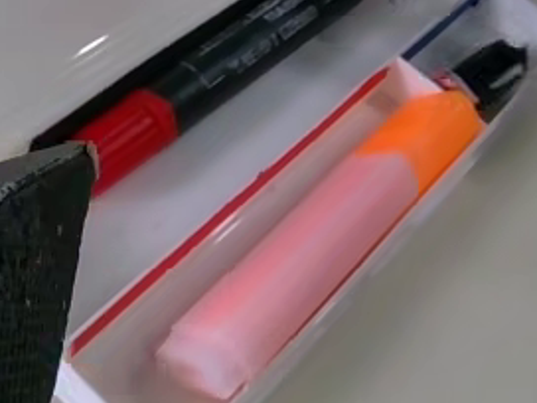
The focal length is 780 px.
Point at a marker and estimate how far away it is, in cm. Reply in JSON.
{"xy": [127, 135], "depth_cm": 20.0}
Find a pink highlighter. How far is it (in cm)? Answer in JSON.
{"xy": [233, 332], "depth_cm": 17.0}
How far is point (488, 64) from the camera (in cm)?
25.1
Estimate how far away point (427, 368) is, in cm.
20.2
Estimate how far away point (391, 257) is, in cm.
21.5
